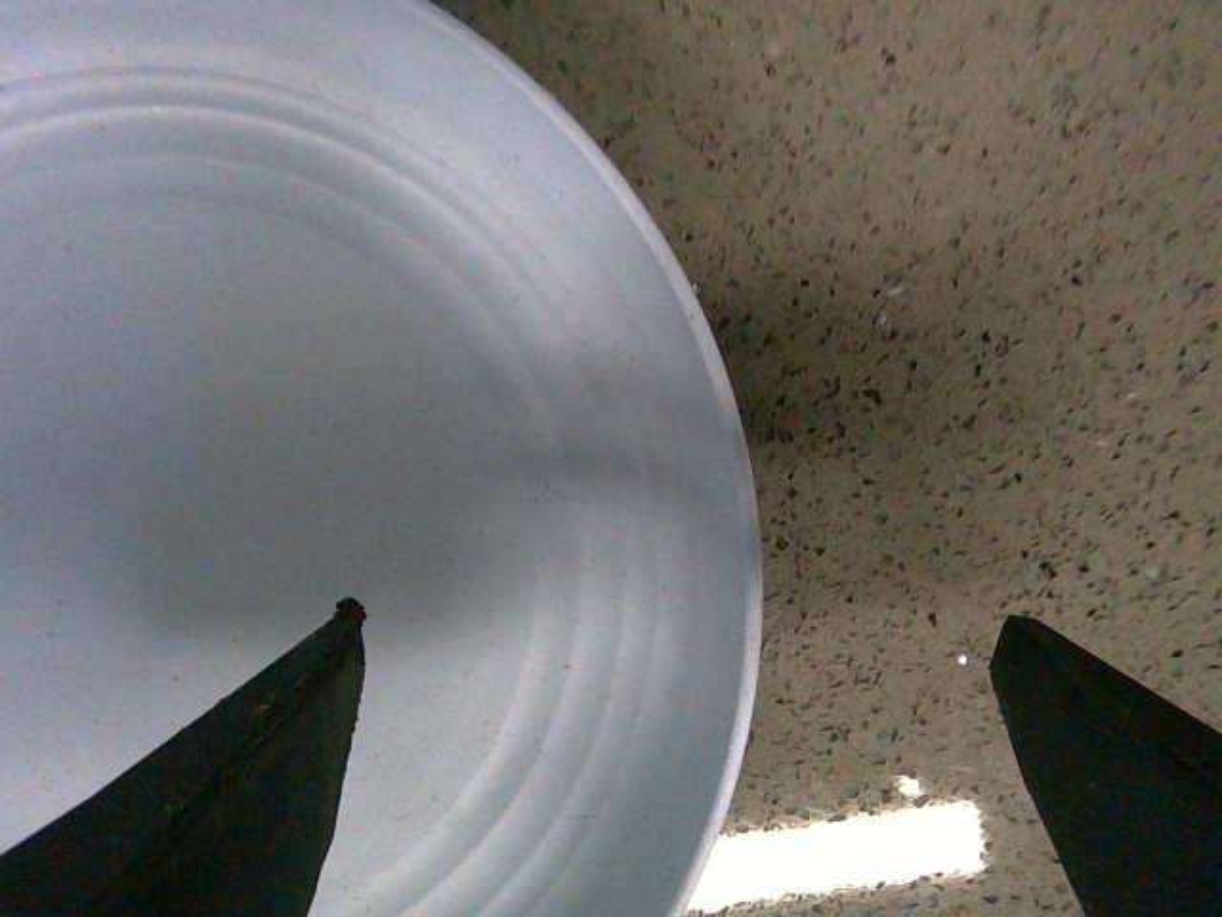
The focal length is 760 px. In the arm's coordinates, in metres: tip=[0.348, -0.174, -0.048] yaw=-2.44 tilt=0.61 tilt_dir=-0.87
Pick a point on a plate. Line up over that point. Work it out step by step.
Plate: pixel (350, 329)
Going straight down, the gripper lands at: (655, 612)
Error right in the image ~ -0.056 m
Error up in the image ~ 0.050 m
Image right, in the arm's axes = (cos(yaw), sin(yaw)) = (cos(-2.44), sin(-2.44)) = (-0.764, -0.645)
Image up, in the arm's axes = (-sin(yaw), cos(yaw)) = (0.645, -0.764)
Move = error right * image right + error up * image up = -0.056 * (-0.764, -0.645) + 0.050 * (0.645, -0.764) = (0.075, -0.002) m
Target = tip + move = (0.348, -0.174) + (0.075, -0.002) = (0.423, -0.176) m
Length of the move = sqrt(0.075**2 + (-0.002)**2) = 0.075 m
Lined up to begin with (within 0.02 m)? 0.075 >= 0.02, so no
